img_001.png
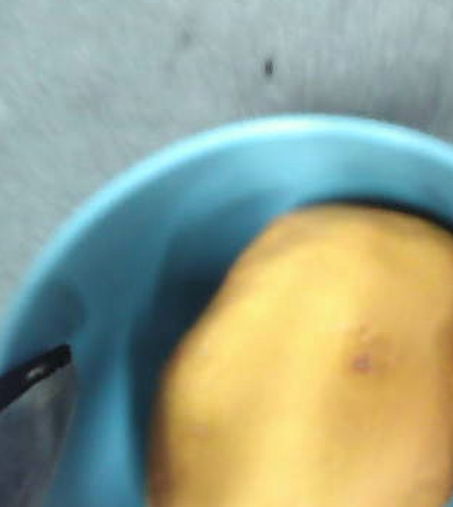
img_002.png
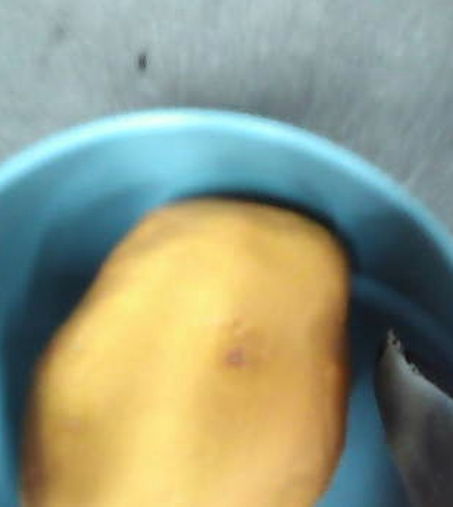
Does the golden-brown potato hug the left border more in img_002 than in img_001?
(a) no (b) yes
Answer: b
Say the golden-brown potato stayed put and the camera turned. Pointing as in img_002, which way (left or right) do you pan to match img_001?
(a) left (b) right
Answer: a
